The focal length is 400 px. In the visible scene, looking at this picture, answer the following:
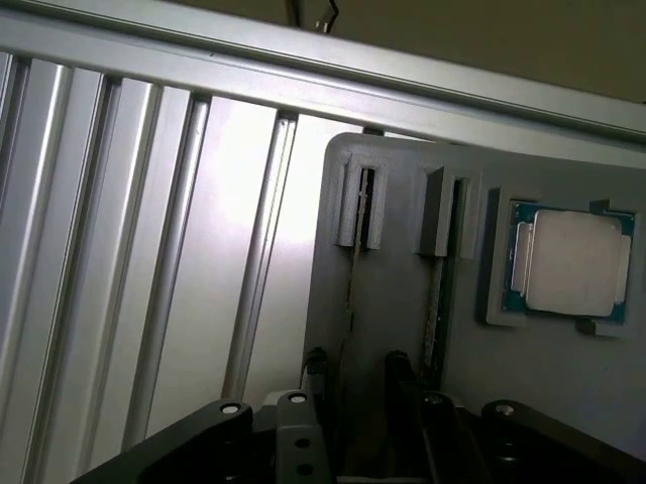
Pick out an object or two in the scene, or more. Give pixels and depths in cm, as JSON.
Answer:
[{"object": "table slats", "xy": [237, 171], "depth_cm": 17.8}]

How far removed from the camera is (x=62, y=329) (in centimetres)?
17.6

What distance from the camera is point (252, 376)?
177 mm

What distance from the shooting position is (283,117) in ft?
0.591

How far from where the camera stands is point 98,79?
17.7cm

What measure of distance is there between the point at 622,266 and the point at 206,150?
0.600 ft

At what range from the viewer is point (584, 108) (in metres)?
0.184

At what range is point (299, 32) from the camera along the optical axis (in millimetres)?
177

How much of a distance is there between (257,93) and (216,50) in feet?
0.093

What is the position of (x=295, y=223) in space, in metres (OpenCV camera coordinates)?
(-0.012, -0.010, 0.178)

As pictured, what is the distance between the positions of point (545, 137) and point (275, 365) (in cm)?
16.2

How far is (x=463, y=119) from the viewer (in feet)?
0.594

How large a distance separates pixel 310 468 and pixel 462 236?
4.02 inches

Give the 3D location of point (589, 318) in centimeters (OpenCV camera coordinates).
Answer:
(11.1, 3.0, 16.3)

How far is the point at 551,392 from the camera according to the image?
0.171 meters
